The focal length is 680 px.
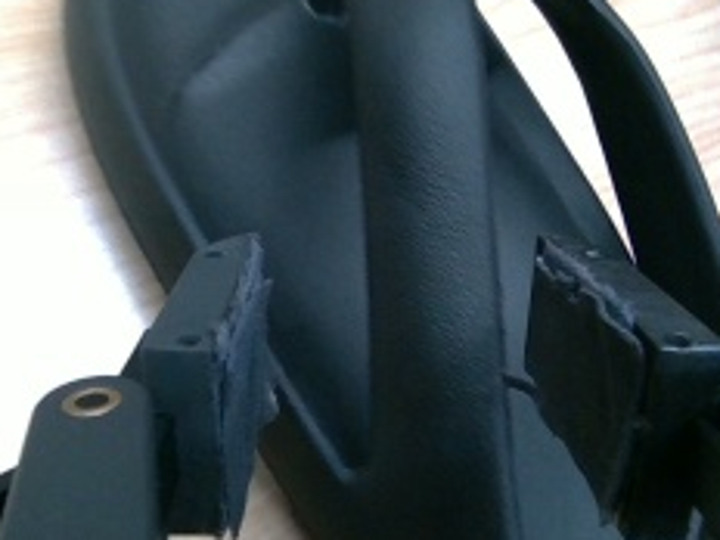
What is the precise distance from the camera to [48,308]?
142 mm

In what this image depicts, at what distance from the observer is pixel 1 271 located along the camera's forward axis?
0.463 feet

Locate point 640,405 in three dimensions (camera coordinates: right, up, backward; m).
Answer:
(0.032, -0.016, -0.079)

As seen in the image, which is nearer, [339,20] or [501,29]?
[339,20]

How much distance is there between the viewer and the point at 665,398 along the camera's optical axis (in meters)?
0.077

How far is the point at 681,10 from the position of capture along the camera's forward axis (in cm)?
26.7

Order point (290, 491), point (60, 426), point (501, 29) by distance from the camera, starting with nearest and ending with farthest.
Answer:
point (60, 426)
point (290, 491)
point (501, 29)

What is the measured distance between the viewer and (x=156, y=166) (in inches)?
5.47

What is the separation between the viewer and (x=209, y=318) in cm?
7.8

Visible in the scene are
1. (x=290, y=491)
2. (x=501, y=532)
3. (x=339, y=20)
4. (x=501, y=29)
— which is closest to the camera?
(x=501, y=532)

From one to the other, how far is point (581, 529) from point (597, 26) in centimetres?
12.0

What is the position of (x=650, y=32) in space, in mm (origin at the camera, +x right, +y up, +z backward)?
(107, 88, -255)

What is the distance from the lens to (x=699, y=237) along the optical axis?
15.7 centimetres

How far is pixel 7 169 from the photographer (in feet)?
0.490

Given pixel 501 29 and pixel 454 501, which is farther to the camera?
pixel 501 29

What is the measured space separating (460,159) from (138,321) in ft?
0.258

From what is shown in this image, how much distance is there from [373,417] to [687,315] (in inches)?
2.36

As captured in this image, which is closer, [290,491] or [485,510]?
[485,510]

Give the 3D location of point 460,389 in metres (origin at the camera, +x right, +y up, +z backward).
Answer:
(0.017, -0.021, -0.117)

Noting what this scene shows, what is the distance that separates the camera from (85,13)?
0.498 feet

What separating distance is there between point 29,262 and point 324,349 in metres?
0.069

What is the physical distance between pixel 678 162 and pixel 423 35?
0.069 m

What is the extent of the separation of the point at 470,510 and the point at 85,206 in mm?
106
